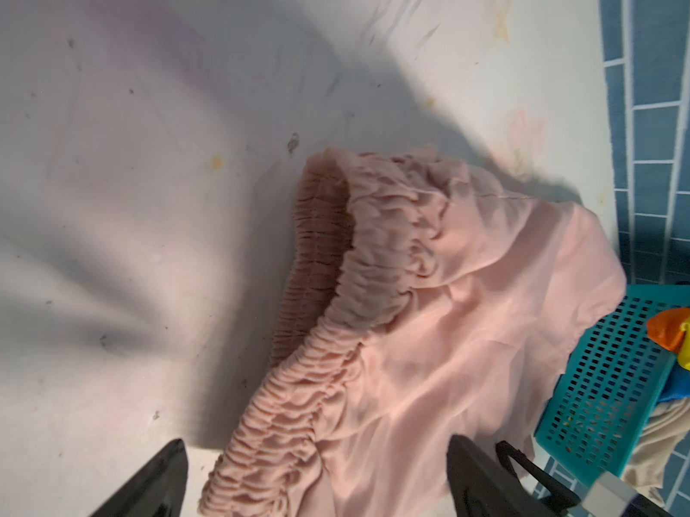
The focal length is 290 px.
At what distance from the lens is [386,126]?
0.538 feet

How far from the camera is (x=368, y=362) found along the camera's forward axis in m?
0.142

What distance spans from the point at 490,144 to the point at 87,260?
0.258 metres

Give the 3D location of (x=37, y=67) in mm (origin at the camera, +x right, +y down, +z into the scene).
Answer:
(-84, -49, 75)

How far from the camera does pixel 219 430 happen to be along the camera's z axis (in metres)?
0.134

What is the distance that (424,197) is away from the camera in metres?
0.120

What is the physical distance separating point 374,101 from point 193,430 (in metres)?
0.174

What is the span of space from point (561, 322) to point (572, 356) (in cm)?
20.4

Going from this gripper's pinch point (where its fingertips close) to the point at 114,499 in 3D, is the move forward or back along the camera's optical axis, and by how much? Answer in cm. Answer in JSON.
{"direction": "back", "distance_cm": 3.0}

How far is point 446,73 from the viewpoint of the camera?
7.35 inches

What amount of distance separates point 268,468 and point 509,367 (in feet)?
0.964

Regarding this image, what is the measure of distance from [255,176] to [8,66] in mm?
72

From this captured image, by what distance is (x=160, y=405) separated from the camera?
112 millimetres

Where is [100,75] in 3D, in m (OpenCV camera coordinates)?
(-0.073, -0.051, 0.084)

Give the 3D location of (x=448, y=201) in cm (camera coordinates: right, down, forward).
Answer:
(4.2, -2.1, 12.8)

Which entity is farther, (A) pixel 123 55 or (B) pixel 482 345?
(B) pixel 482 345

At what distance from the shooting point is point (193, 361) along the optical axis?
0.118 meters

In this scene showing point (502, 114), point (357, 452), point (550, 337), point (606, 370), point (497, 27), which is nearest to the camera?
point (357, 452)

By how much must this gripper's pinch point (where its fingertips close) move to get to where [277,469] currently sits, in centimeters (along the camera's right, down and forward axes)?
(-1.8, 2.4, 2.2)

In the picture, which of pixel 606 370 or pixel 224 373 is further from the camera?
pixel 606 370

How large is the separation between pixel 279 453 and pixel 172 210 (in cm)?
9.9

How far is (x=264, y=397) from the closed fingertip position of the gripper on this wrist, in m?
0.028

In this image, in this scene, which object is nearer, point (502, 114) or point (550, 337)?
point (502, 114)

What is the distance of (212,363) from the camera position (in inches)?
4.90

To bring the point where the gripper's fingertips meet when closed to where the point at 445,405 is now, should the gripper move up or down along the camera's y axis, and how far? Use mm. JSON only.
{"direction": "down", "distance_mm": 44}

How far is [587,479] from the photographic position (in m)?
0.444

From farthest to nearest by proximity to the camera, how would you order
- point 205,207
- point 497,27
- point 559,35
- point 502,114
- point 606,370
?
1. point 606,370
2. point 559,35
3. point 502,114
4. point 497,27
5. point 205,207
